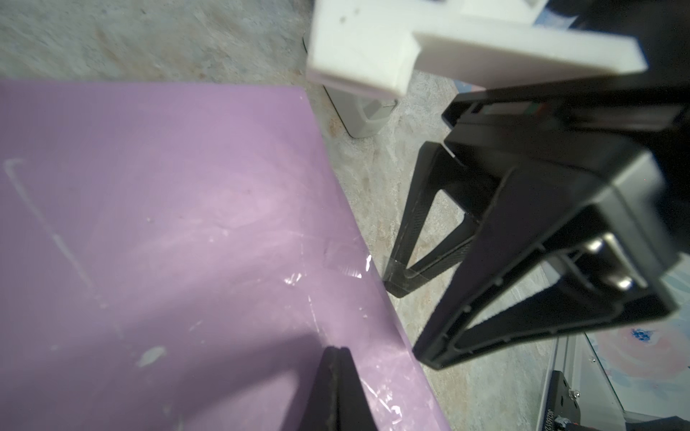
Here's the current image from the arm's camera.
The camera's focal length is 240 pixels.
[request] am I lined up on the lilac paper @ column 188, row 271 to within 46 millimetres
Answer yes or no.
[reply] no
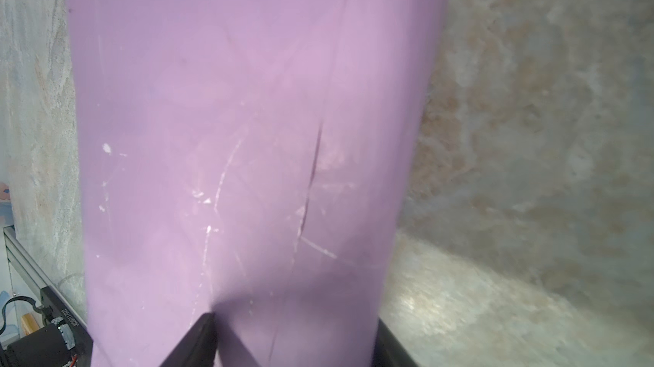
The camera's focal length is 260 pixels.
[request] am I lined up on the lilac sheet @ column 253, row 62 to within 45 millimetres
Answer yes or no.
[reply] no
